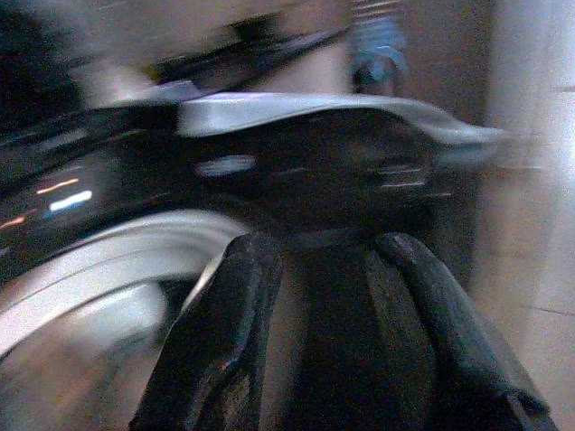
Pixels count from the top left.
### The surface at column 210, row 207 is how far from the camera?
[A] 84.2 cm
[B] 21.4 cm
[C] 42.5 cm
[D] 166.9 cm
C

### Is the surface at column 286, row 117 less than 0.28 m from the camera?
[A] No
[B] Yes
A

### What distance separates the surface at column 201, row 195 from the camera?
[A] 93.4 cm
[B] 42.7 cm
B

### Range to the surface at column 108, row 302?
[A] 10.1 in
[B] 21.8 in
B

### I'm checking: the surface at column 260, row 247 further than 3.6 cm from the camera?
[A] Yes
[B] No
A

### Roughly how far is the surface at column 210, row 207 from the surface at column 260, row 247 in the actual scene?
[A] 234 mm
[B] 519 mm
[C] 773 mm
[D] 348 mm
D

